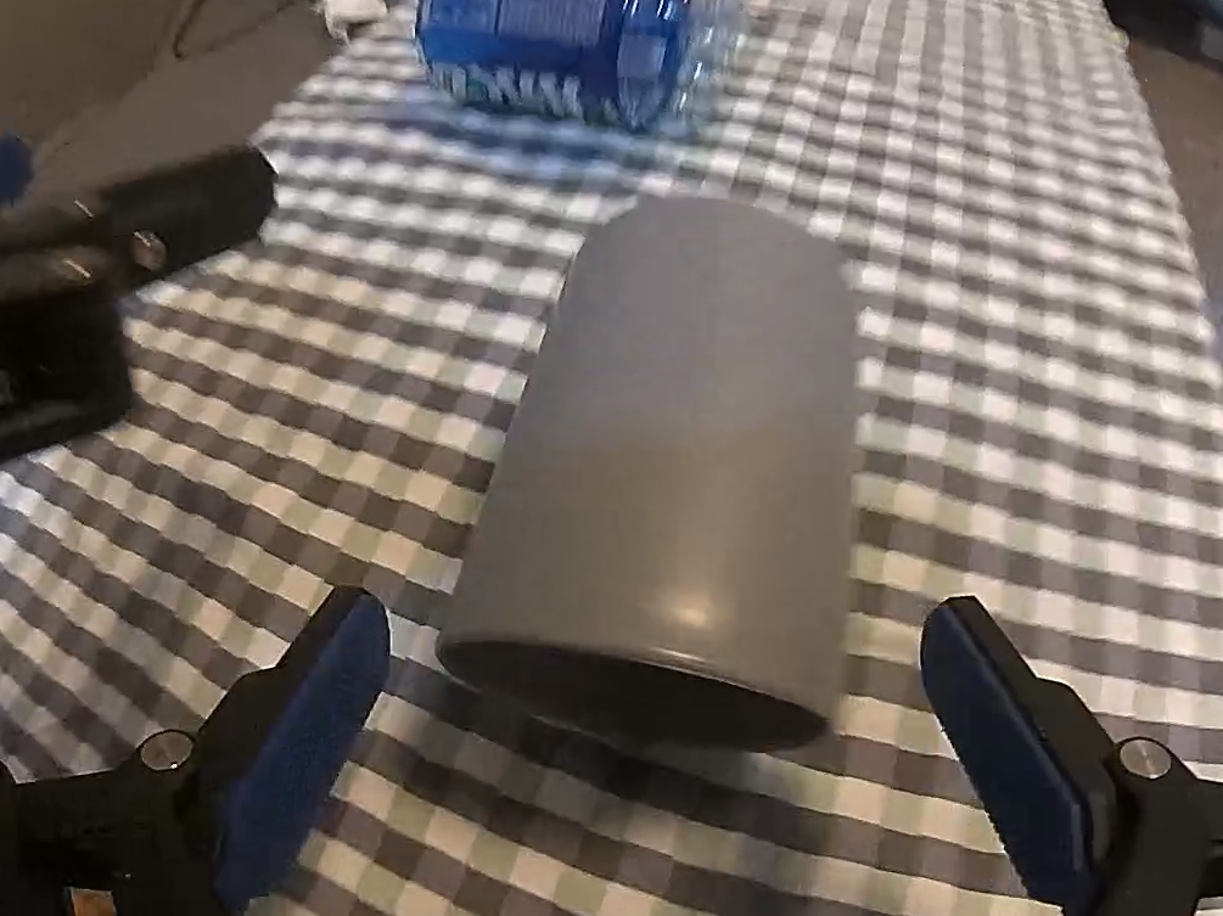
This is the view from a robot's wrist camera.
A ruler laid along the grey cup would read about 11.3 cm.
To grasp the grey cup, the gripper must open about 6.4 cm.
Looking at the checked tablecloth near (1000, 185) and the grey cup, what sits nearer the lens is the grey cup.
